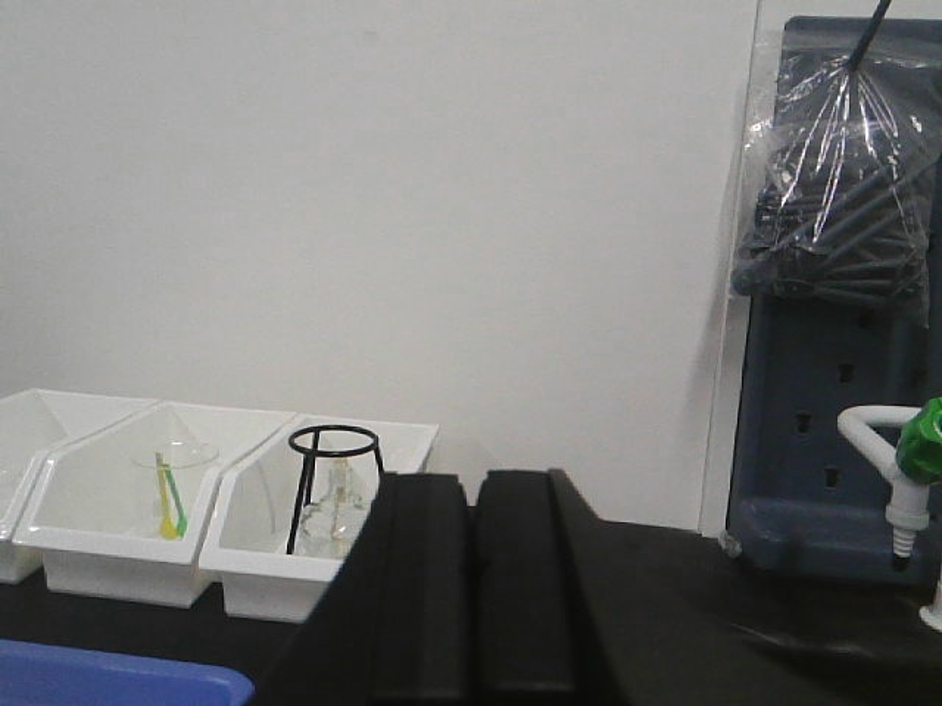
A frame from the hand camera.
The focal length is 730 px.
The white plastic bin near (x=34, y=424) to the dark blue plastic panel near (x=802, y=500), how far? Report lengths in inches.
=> 32.1 inches
